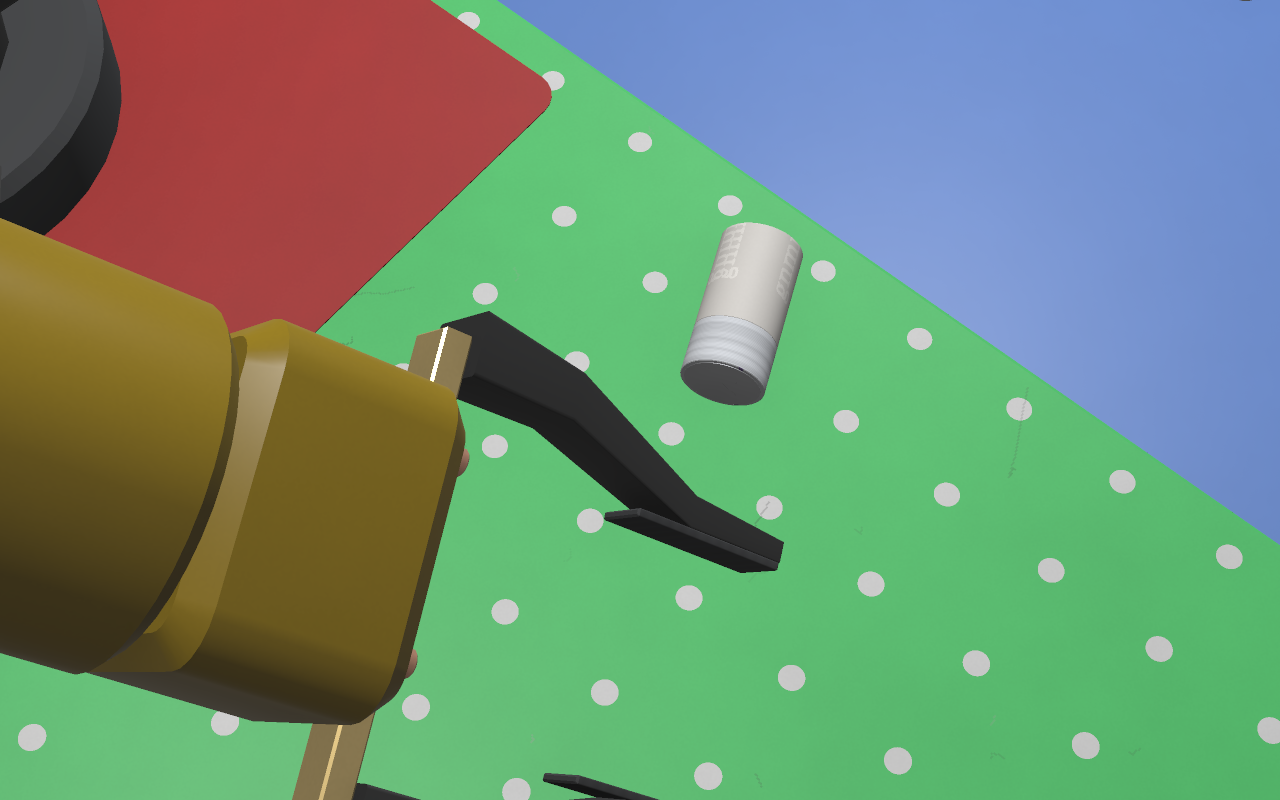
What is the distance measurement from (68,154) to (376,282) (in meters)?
0.101

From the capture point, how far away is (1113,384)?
1620mm

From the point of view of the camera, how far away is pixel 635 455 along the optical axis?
0.371 metres

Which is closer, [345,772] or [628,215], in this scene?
[345,772]

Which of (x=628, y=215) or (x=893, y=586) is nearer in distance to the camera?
(x=893, y=586)

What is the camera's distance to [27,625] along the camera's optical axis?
0.295m

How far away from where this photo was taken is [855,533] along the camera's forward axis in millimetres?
595

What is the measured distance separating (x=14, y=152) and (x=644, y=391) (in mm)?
203

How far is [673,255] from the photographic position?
638mm

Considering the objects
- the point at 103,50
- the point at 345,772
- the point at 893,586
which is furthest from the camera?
the point at 103,50

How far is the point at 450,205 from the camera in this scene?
64.5 cm

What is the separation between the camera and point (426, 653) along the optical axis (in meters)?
0.575

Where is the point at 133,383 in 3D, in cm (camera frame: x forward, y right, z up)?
(29.2, -7.3, 0.2)

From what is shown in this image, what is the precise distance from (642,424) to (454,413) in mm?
286

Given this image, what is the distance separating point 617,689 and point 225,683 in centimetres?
27.5

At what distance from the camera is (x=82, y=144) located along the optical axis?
625 millimetres

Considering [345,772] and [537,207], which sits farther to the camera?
[537,207]

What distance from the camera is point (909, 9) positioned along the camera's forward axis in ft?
5.874

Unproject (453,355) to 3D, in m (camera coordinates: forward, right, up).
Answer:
(0.353, -0.032, 0.008)

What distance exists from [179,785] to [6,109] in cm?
21.4

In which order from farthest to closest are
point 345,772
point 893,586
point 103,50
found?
point 103,50 → point 893,586 → point 345,772

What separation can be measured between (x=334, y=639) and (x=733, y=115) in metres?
1.458

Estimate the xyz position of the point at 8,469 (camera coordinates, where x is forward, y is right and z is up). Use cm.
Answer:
(28.1, -8.8, -1.0)
